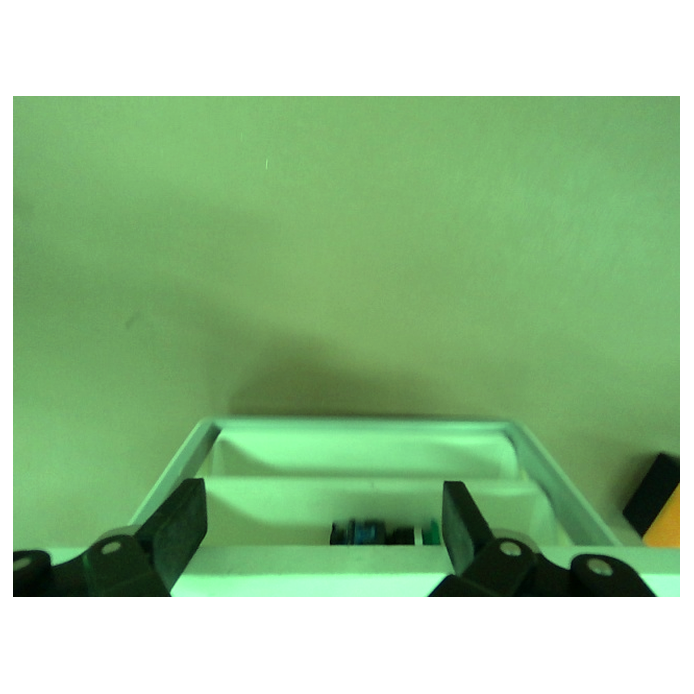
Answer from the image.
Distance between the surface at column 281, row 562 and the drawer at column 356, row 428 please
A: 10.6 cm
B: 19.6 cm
B: 19.6 cm

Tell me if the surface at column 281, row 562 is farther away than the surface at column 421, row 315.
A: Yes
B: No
B: No

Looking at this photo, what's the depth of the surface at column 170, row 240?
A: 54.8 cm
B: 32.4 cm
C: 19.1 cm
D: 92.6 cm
B: 32.4 cm

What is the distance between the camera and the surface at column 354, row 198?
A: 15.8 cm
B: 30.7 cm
B: 30.7 cm

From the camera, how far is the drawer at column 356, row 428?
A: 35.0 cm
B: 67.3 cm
A: 35.0 cm

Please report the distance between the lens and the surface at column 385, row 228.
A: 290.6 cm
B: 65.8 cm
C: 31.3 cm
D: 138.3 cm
C: 31.3 cm

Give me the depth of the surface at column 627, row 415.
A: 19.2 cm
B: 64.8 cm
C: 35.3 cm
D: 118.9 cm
C: 35.3 cm

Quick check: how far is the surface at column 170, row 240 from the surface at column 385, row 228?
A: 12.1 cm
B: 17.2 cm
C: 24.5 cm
B: 17.2 cm

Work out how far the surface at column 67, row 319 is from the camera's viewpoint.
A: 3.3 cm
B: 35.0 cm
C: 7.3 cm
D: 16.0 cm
B: 35.0 cm

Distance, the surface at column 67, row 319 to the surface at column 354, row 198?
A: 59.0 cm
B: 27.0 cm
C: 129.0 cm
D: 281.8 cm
B: 27.0 cm

